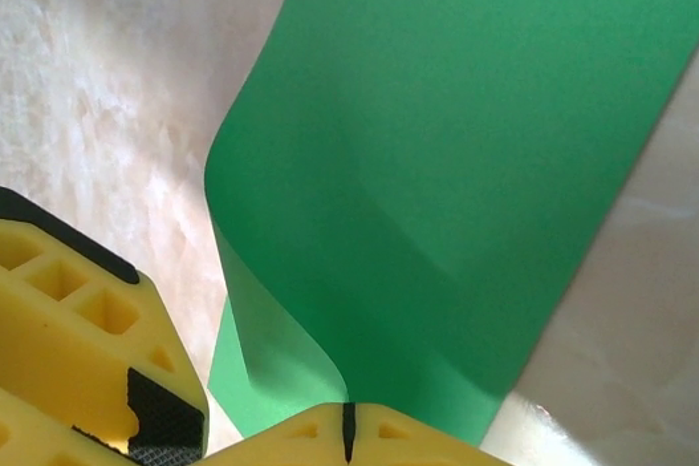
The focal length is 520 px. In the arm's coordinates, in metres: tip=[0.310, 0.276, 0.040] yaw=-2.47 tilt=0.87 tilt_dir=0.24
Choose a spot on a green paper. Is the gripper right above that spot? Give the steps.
Green paper: pixel (446, 110)
Spot straight below the gripper: (447, 387)
Error right in the picture ~ -0.001 m
Error up in the picture ~ 0.058 m
Picture right, in the arm's axes = (cos(yaw), sin(yaw)) = (cos(-2.47), sin(-2.47)) = (-0.783, -0.622)
Picture up, in the arm's axes = (-sin(yaw), cos(yaw)) = (0.622, -0.783)
Move = error right * picture right + error up * picture up = -0.001 * (-0.783, -0.622) + 0.058 * (0.622, -0.783) = (0.037, -0.045) m
Goal = tip + move = (0.310, 0.276) + (0.037, -0.045) = (0.347, 0.231) m
Distance to move = sqrt(0.037**2 + (-0.045)**2) = 0.058 m
Lined up (within 0.02 m)? 0.058 >= 0.02, so no
